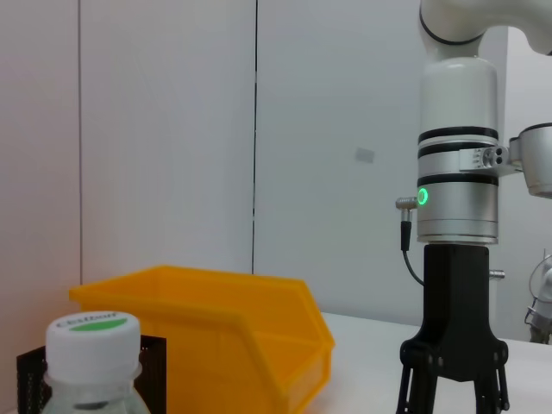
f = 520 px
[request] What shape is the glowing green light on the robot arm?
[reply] A ring
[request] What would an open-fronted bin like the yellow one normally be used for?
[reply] Storing small parts
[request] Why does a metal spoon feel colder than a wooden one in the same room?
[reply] Metal conducts heat away from your hand faster than wood does.
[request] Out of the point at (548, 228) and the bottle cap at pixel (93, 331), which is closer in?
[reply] The bottle cap at pixel (93, 331) is closest.
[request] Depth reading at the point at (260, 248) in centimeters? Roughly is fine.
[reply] The camera is 94 cm from the point at (260, 248).
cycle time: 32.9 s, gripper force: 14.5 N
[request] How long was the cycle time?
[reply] 32.9 s
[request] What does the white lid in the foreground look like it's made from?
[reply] It looks like it's made of plastic.
